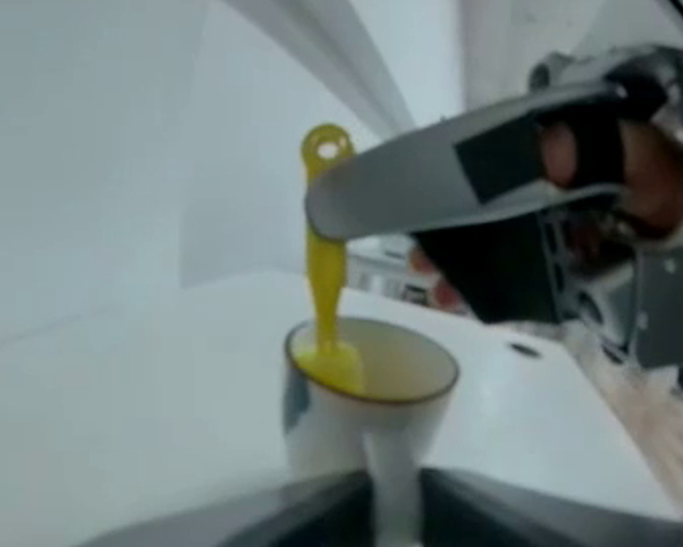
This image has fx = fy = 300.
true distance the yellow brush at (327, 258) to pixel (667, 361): 13.8 centimetres
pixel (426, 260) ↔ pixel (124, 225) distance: 36.6 centimetres
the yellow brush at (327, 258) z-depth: 11.7 centimetres
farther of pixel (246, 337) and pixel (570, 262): Pixel (246, 337)
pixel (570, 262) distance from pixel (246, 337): 29.4 centimetres
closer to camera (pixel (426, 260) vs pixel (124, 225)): Pixel (426, 260)
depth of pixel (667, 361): 7.3 centimetres
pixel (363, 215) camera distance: 9.9 centimetres
